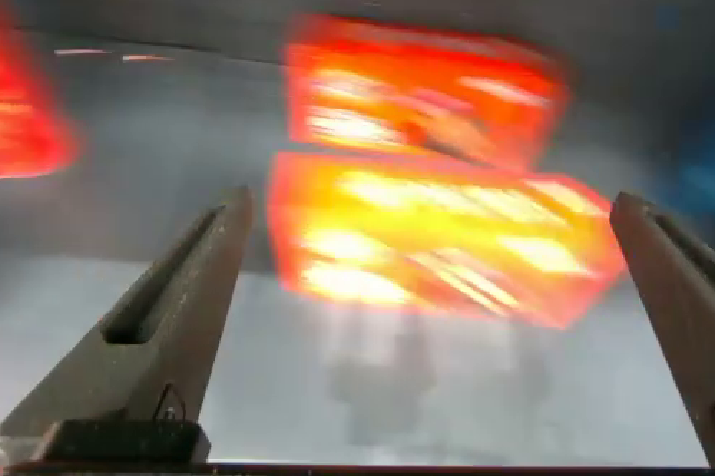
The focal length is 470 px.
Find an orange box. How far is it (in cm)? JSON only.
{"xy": [401, 89], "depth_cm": 38.4}
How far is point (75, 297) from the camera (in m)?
0.32
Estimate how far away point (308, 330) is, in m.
0.33
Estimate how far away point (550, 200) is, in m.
0.30
